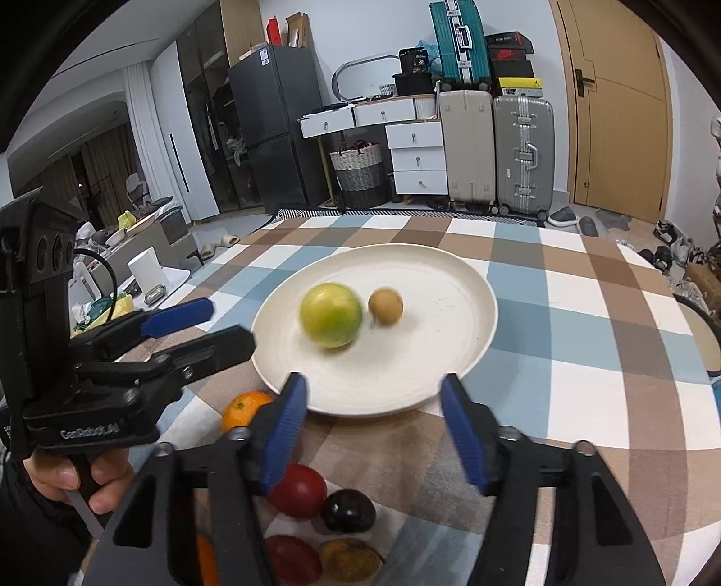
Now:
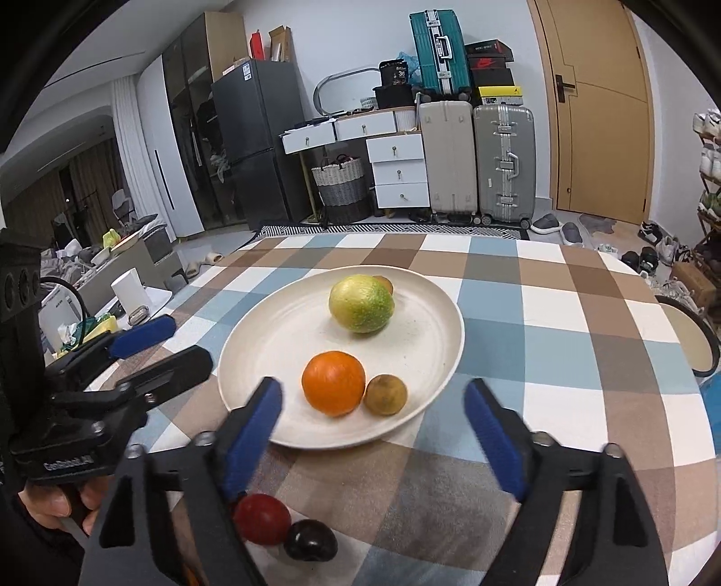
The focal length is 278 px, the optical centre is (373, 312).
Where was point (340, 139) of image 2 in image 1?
[359, 125]
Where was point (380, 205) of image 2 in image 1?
[398, 191]
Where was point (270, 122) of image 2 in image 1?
[287, 107]
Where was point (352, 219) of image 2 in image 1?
[369, 205]
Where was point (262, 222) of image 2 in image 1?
[278, 206]
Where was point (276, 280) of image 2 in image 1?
[304, 257]
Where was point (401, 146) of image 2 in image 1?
[420, 133]
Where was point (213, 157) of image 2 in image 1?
[229, 140]
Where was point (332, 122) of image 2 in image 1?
[351, 107]
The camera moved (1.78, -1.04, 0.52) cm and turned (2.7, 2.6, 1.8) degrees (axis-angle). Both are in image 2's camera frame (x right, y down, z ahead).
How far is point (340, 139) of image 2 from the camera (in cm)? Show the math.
In image 1: (359, 125)
Lens distortion: too large to triangulate
Estimated depth: about 149.8 cm
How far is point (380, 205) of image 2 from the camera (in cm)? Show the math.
In image 1: (398, 191)
Lens distortion: too large to triangulate
Estimated depth: about 173.5 cm
